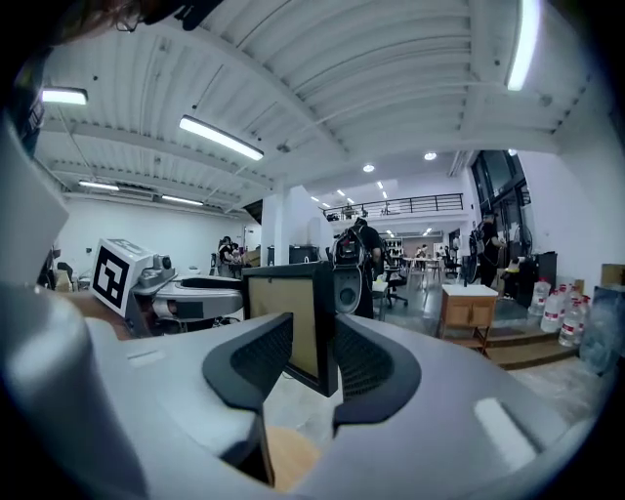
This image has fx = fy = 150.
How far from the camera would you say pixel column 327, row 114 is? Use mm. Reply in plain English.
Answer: Pixel column 327, row 114 lies at roughly 1488 mm from the camera.
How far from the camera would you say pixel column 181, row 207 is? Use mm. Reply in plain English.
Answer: Pixel column 181, row 207 lies at roughly 3978 mm from the camera.
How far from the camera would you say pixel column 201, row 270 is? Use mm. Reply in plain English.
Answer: Pixel column 201, row 270 lies at roughly 4712 mm from the camera.
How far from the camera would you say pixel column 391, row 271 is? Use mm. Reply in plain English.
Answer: Pixel column 391, row 271 lies at roughly 2166 mm from the camera.
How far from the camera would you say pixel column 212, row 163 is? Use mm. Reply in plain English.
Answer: Pixel column 212, row 163 lies at roughly 2221 mm from the camera.
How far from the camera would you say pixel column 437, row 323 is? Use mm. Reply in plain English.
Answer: Pixel column 437, row 323 lies at roughly 1508 mm from the camera.
